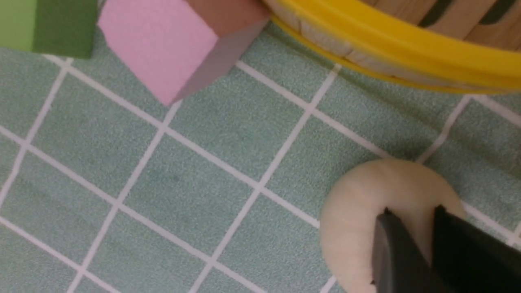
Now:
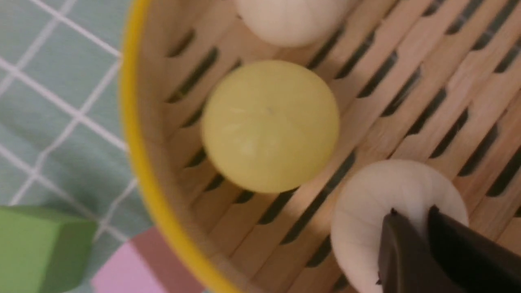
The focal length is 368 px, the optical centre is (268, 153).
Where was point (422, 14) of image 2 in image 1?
out of view
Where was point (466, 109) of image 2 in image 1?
out of view
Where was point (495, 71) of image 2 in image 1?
out of view
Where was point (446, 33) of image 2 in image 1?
out of view
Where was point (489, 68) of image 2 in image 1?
out of view
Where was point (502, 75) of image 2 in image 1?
out of view
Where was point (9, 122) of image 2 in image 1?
out of view
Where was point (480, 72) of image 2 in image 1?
out of view
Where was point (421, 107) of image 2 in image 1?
out of view
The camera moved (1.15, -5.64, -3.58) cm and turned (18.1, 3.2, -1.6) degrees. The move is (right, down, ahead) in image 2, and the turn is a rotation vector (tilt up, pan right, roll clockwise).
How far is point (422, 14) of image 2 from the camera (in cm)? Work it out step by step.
Same point in image 1: out of view, so can't triangulate
Depth ~ 19.2 cm
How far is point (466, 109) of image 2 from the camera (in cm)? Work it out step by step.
Same point in image 1: out of view, so can't triangulate
Depth ~ 17.9 cm
